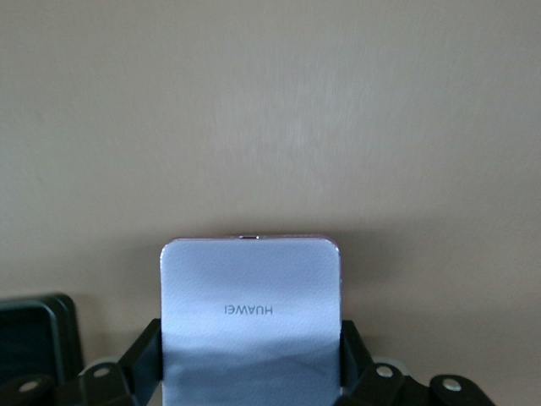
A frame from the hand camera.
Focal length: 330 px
How much distance lies between the surface at x=46, y=189 and the surface at x=177, y=213, point to point? -> 6.9 cm
What's the camera's distance to the surface at x=46, y=189? -> 16.4 cm
What's the z-distance of the surface at x=248, y=24 from the camera? -> 15.4 cm
How much distance separates the camera from the surface at x=116, y=90? -> 15.9 cm
Range to the surface at x=89, y=61? -> 15.9 cm
Compute the depth of the surface at x=177, y=213 in camera coordinates. -> 16.2 cm
Tell me how far into the scene the surface at x=379, y=280 sits, measured from the camera. -> 16.0 cm
